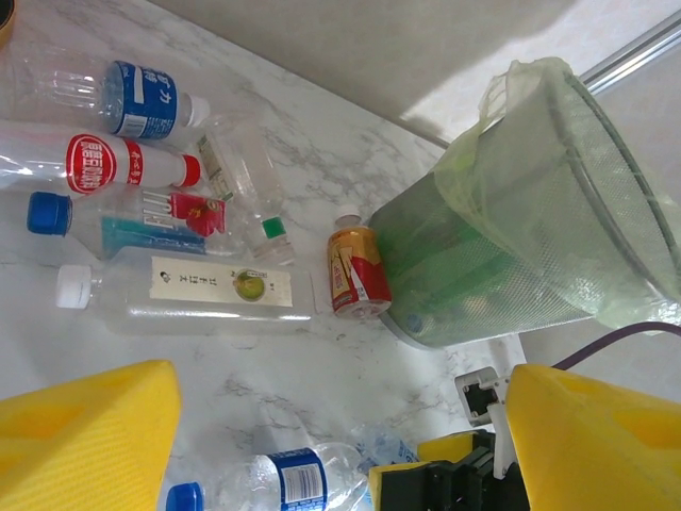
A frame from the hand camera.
From where the picture was taken, the spot at x=220, y=440 is about 346 millimetres away.
The camera sees the spot at x=181, y=105 at a depth of 388 millimetres.
Between the spot at x=218, y=34 and the spot at x=252, y=278, the one closer to the camera is the spot at x=252, y=278.
Comparing how far the spot at x=219, y=67 and the spot at x=103, y=393 are from the camera, the nearer is the spot at x=103, y=393.
The spot at x=179, y=226 has a depth from the camera of 342 millimetres.
